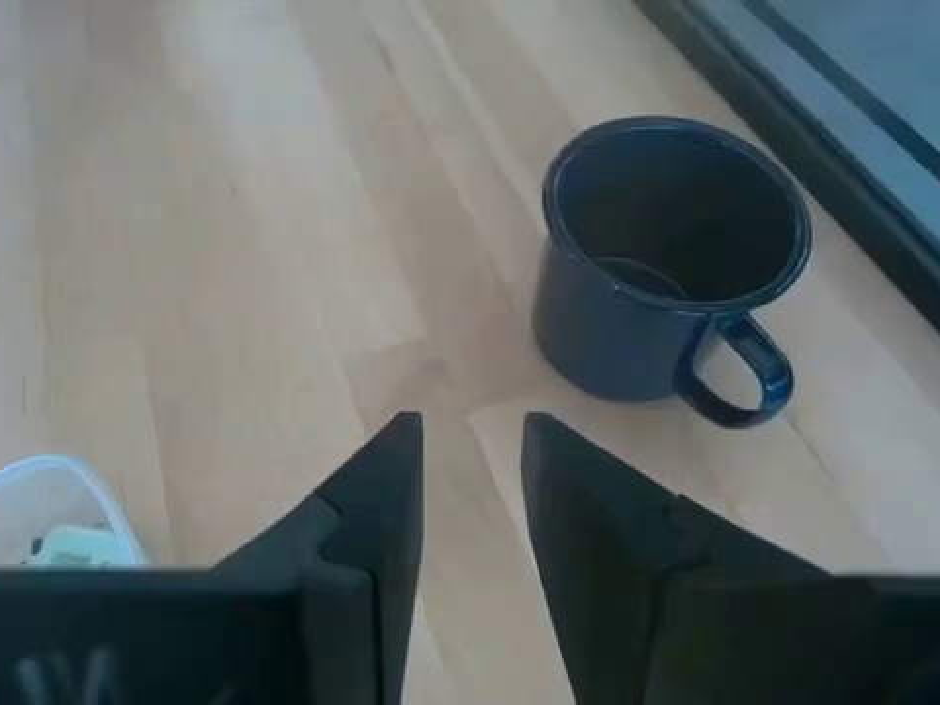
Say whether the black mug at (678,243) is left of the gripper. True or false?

false

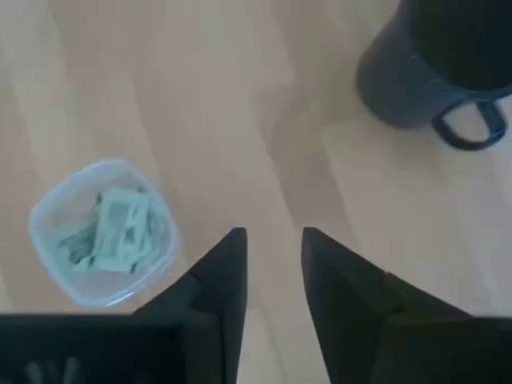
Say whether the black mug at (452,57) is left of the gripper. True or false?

false

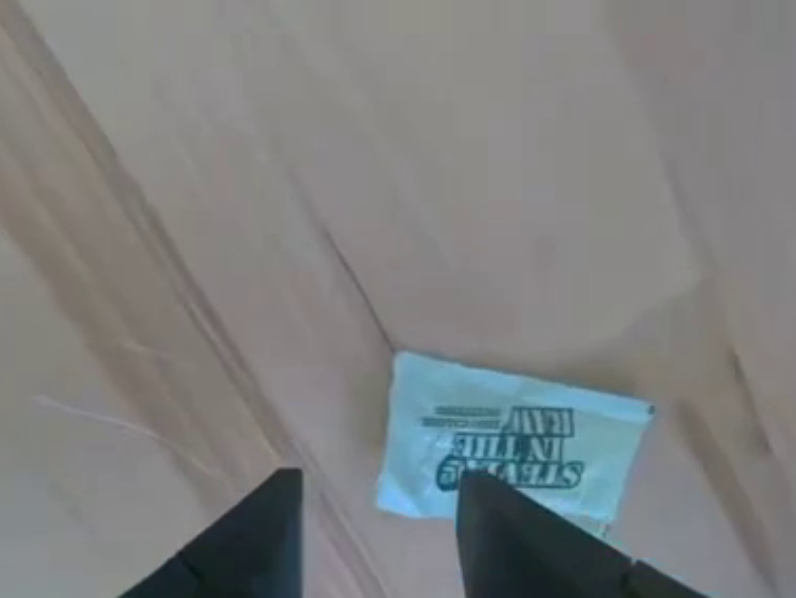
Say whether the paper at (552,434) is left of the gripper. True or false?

false

